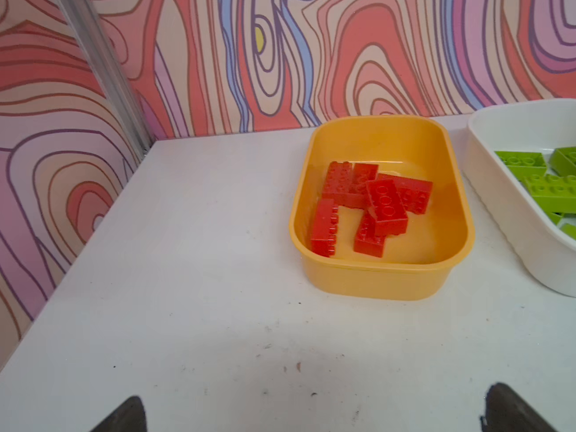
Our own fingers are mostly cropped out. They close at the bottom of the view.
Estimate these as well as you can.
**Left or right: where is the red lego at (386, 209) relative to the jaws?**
right

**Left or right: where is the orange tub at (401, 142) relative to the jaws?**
right

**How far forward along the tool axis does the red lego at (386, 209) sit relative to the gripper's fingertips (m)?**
0.228m

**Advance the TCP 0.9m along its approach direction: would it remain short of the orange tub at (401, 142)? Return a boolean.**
false

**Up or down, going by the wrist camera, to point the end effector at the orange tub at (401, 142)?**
up

